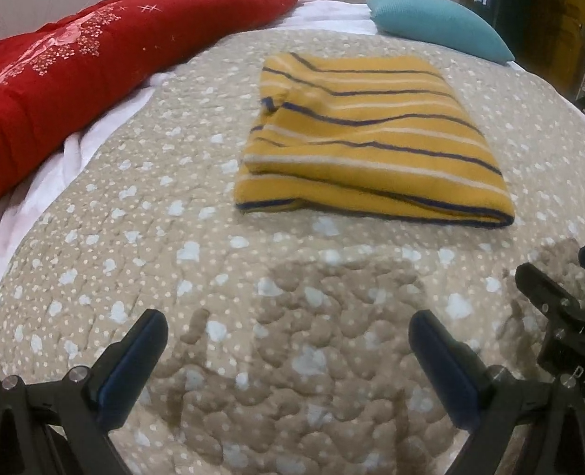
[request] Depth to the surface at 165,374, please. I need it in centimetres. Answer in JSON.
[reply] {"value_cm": 12.2}
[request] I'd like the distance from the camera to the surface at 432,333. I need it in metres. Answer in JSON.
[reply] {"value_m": 0.092}
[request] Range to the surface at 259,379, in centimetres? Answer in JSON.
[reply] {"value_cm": 12.4}
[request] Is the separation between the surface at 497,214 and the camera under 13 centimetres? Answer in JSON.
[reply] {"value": false}
